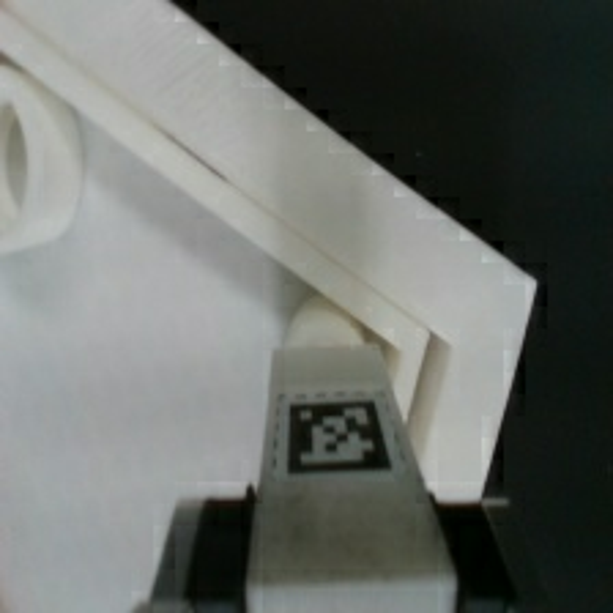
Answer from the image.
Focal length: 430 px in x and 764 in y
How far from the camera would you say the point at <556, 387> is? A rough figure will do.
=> Close to 0.17 m.
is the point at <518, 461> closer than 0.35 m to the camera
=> yep
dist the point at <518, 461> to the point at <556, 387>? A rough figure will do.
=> Just about 0.02 m.
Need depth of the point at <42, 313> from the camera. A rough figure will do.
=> 0.17 m.
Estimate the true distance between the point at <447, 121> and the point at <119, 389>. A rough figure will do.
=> It comes to 0.14 m.
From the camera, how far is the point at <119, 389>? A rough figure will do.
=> About 0.17 m.
